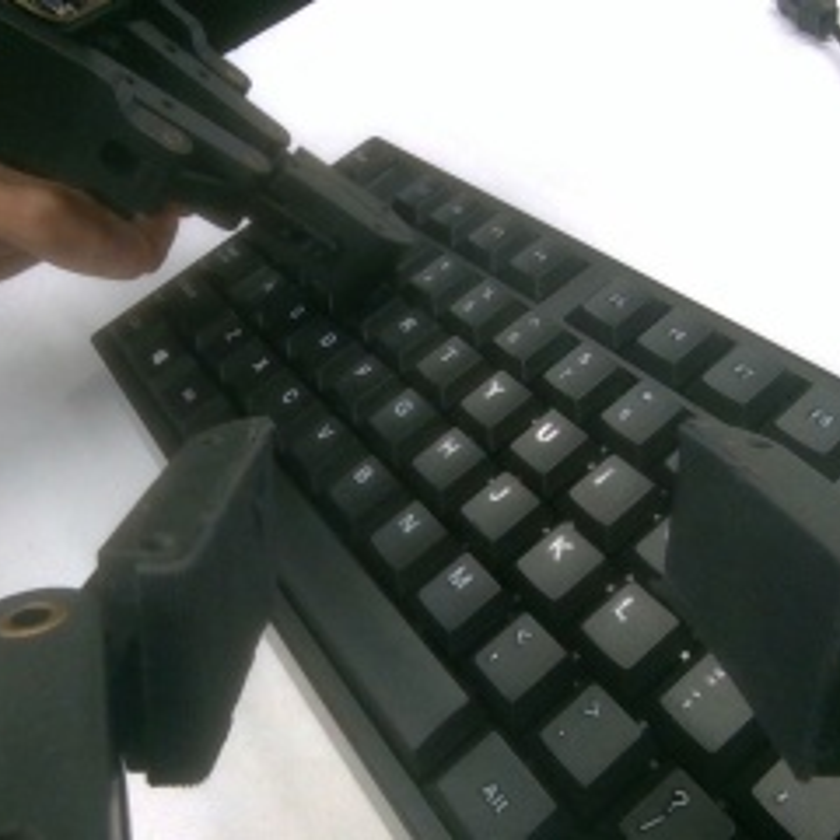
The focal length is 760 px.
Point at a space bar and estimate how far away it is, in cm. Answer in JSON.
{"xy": [407, 691], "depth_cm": 14.9}
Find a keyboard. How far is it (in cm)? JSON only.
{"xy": [474, 404], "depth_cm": 18.6}
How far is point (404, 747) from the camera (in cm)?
14.3
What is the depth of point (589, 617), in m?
0.145
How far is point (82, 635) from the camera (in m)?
0.063
